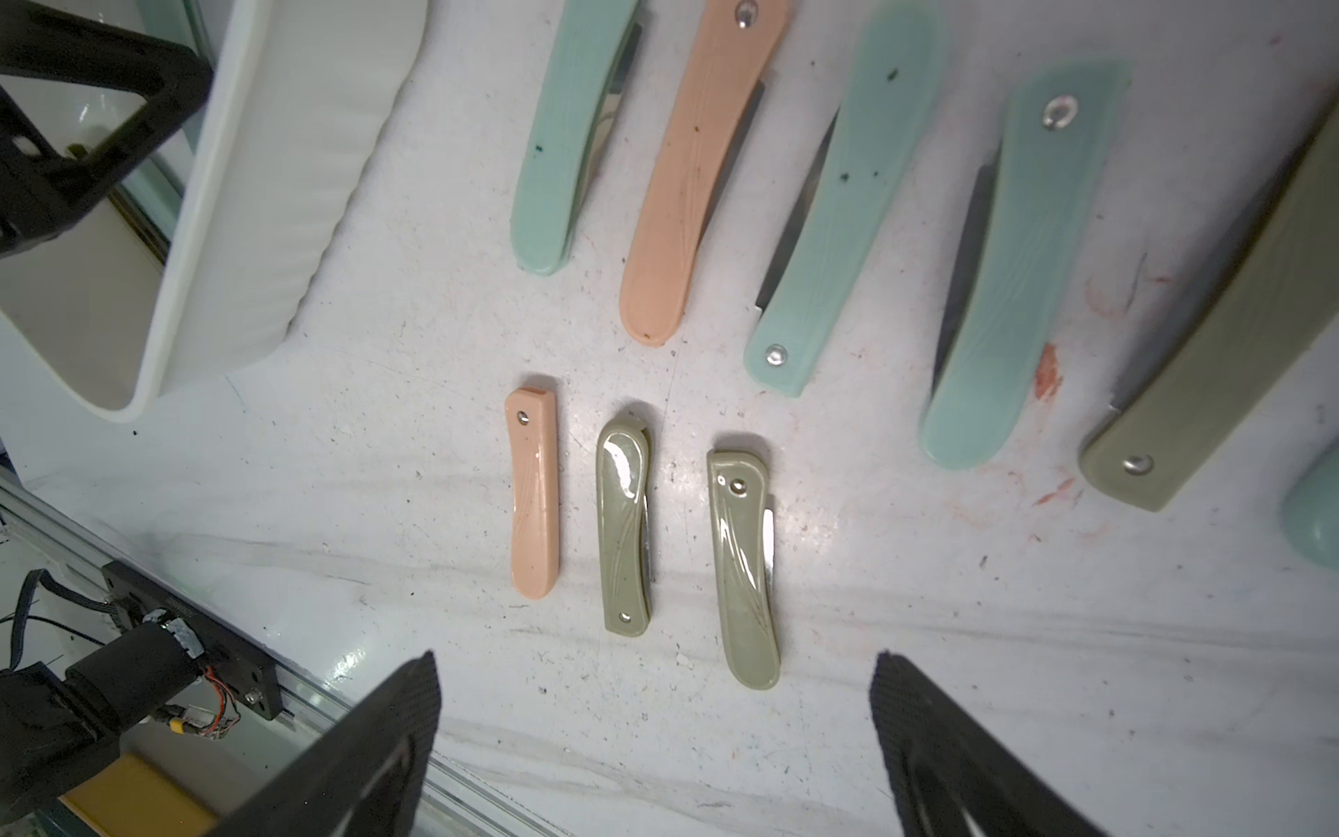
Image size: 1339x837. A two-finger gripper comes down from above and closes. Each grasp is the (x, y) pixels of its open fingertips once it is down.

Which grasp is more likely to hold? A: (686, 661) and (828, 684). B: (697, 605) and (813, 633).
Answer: B

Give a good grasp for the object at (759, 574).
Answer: [[693, 563], [805, 575]]

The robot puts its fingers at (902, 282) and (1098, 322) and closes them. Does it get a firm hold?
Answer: Yes

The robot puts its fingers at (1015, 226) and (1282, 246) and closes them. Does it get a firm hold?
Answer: No

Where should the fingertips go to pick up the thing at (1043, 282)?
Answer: [[904, 285], [1105, 296]]

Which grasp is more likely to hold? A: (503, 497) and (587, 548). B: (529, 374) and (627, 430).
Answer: A

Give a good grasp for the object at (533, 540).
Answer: [[503, 485], [582, 507]]

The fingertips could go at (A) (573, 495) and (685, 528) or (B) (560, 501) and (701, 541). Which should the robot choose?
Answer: A

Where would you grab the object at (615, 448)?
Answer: [[584, 518], [674, 540]]

